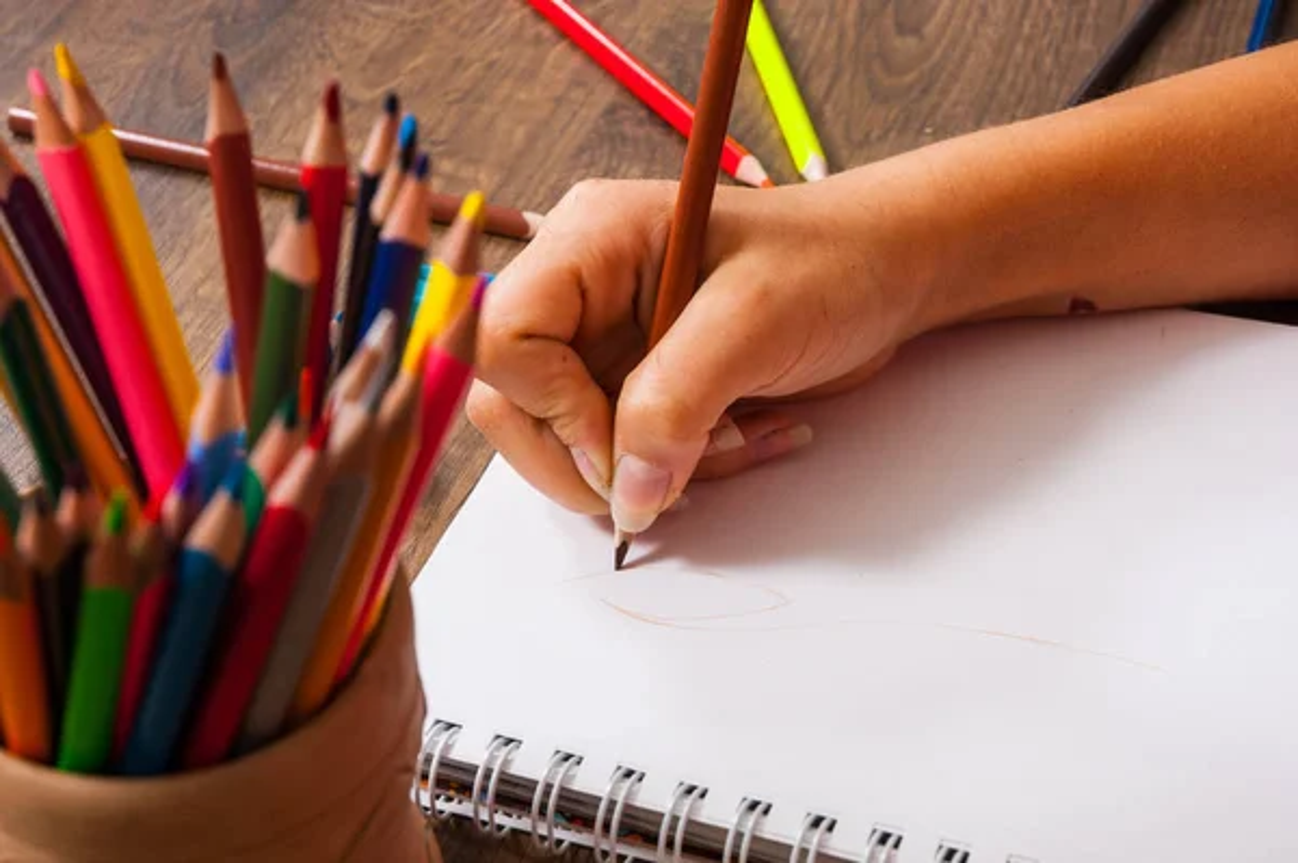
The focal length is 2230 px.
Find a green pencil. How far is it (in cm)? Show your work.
Location: (98, 647)
Edges: (81, 771), (122, 492)
Size in the image = sqrt((122 - 81)^2 + (771 - 492)^2) = 282 px
True size ≈ 3.7 cm
Depth = focal length * true size / size in the image = 2230 * 3.7 / 282 = 29.3 cm
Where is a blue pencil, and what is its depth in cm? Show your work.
Location: (189, 628)
Edges: (141, 775), (241, 461)
Size in the image = sqrt((241 - 141)^2 + (775 - 461)^2) = 330 px
True size ≈ 4.3 cm
Depth = focal length * true size / size in the image = 2230 * 4.3 / 330 = 29.1 cm
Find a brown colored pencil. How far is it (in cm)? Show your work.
Location: (236, 215)
Edges: (219, 55), (249, 401)
Size in the image = sqrt((249 - 219)^2 + (401 - 55)^2) = 347 px
True size ≈ 5.1 cm
Depth = focal length * true size / size in the image = 2230 * 5.1 / 347 = 32.8 cm
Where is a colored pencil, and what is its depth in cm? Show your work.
Location: (107, 290)
Edges: (33, 70), (167, 485)
Size in the image = sqrt((167 - 33)^2 + (485 - 70)^2) = 436 px
True size ≈ 6.4 cm
Depth = focal length * true size / size in the image = 2230 * 6.4 / 436 = 32.7 cm
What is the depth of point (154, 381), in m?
0.33
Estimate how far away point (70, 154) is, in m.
0.32
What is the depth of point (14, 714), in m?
0.31
